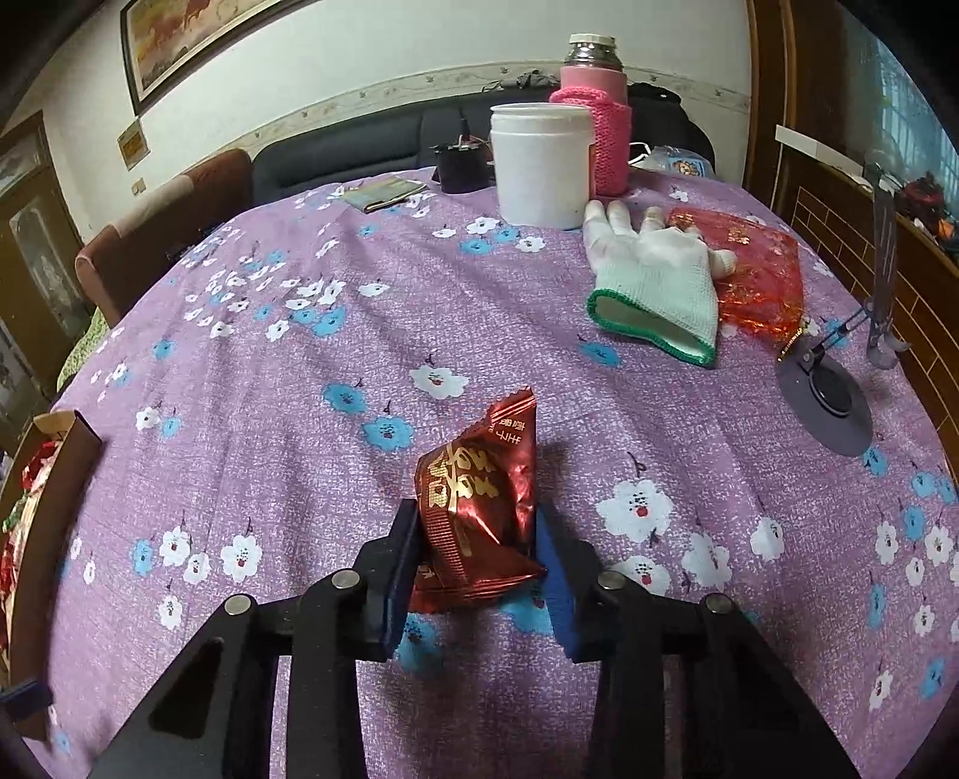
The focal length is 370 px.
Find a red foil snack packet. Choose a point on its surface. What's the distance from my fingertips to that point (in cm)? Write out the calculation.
Where the fingertips would meet: at (477, 514), depth ≈ 12.9 cm
Red foil snack packet: at (474, 482), depth ≈ 10.8 cm
Ahead = object depth − fingertip depth = 10.8 − 12.9 = -2.1 cm
Right of the fingertips ≈ -0.1 cm
Down from the fingertips ≈ -1.6 cm
Distance = √(ahead² + right² + down²) = √((-2.1)² + (-0.1)² + (-1.6)²) = 2.6 cm
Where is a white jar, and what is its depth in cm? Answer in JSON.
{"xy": [540, 141], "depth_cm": 21.3}
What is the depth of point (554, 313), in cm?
19.5
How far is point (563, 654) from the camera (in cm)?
9.6
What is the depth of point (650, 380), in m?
0.159
